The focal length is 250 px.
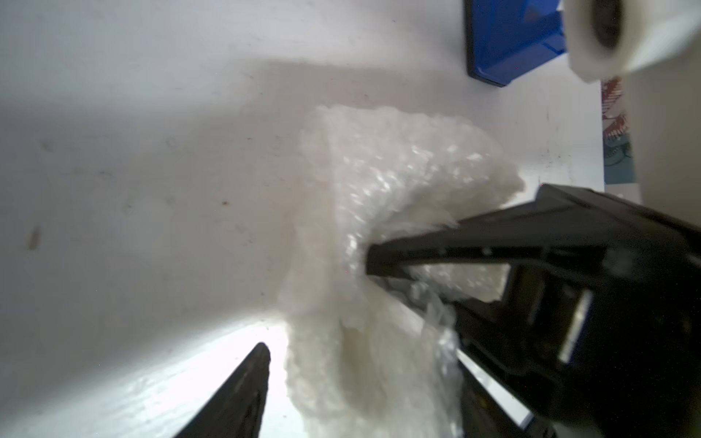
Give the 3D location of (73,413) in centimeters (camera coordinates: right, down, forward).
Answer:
(-10.7, 7.3, 9.6)

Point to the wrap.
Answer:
(398, 181)

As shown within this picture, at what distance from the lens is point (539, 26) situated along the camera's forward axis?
181mm

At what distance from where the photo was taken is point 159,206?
107 millimetres

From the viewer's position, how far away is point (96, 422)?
9.9 cm

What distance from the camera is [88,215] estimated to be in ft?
0.314

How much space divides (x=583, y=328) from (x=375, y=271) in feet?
0.219

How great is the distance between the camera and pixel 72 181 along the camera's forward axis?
93 mm

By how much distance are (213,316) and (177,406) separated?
3.9 cm

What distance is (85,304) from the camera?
0.096 m

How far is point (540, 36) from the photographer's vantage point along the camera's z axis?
0.595 feet

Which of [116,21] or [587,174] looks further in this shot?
[587,174]

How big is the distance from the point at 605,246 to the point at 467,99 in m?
0.195

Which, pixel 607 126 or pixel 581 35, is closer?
pixel 581 35

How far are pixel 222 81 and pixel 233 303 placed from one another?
0.103 m

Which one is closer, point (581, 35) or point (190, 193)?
point (581, 35)

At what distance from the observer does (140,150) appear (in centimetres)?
10.3

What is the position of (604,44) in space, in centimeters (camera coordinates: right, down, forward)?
(7.1, -4.4, 6.8)
